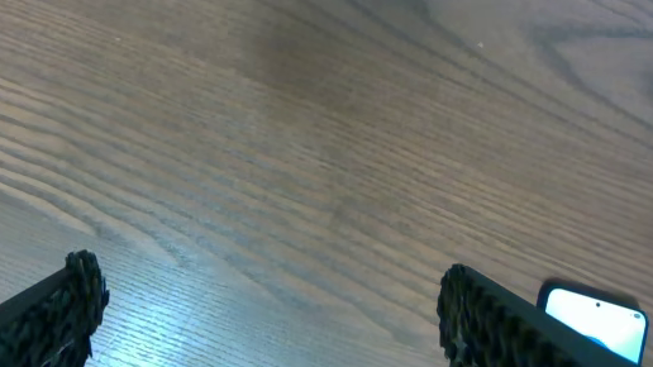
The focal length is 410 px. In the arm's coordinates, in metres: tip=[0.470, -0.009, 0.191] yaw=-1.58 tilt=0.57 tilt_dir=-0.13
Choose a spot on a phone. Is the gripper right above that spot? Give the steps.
Phone: pixel (601, 314)
Spot straight below the gripper: (249, 224)
Offset right in the image ≈ 0.248 m
Offset up in the image ≈ -0.063 m
Image right, in the arm's axes = (cos(yaw), sin(yaw)) = (cos(-1.58), sin(-1.58)) = (-0.009, -1.000)
Image up, in the arm's axes = (-sin(yaw), cos(yaw)) = (1.000, -0.009)
Move = offset right × image right + offset up × image up = 0.248 × (-0.009, -1.000) + (-0.063) × (1.000, -0.009) = (-0.065, -0.247) m
New position = tip + move = (0.470, -0.009) + (-0.065, -0.247) = (0.405, -0.256) m
Length of the move = √((-0.065)² + (-0.247)²) = 0.255 m
Lined up (within 0.02 m)? 0.255 ≥ 0.02, so no
